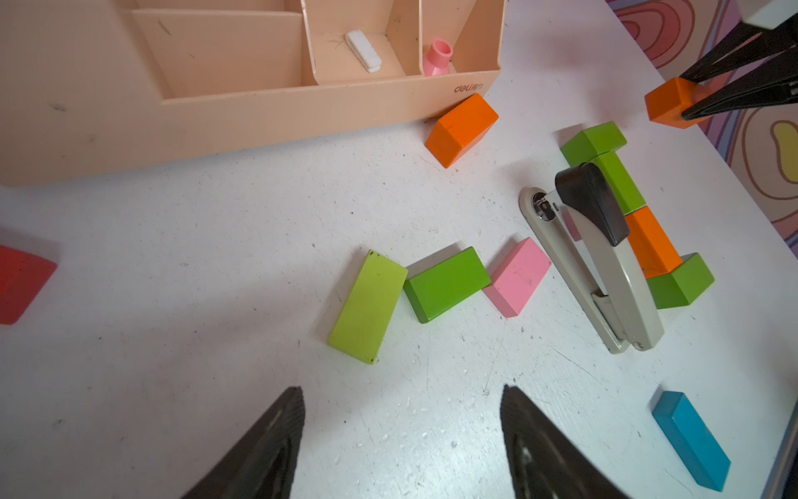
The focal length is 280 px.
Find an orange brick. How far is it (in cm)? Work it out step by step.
Position in the image: (464, 125)
Opposite edges: (432, 153), (488, 104)
Apparent size = √((488 - 432)² + (153 - 104)²) = 74 px
Actual size ≈ 6.4 cm
Distance from the camera = focal length · actual size / apparent size = 280 · 6.4 / 74 = 24.2 cm
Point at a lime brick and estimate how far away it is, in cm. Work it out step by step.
Position in the image: (361, 326)
Opposite edges: (349, 354), (392, 261)
Apparent size = √((392 - 349)² + (354 - 261)²) = 102 px
Actual size ≈ 5.9 cm
Distance from the camera = focal length · actual size / apparent size = 280 · 5.9 / 102 = 16.2 cm
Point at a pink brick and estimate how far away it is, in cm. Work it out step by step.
Position in the image: (516, 277)
Opposite edges: (500, 265), (535, 290)
Apparent size = √((535 - 500)² + (290 - 265)²) = 43 px
Actual size ≈ 3.3 cm
Distance from the camera = focal length · actual size / apparent size = 280 · 3.3 / 43 = 21.5 cm
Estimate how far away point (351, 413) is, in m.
0.161
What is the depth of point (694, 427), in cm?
22.3
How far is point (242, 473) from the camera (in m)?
0.061
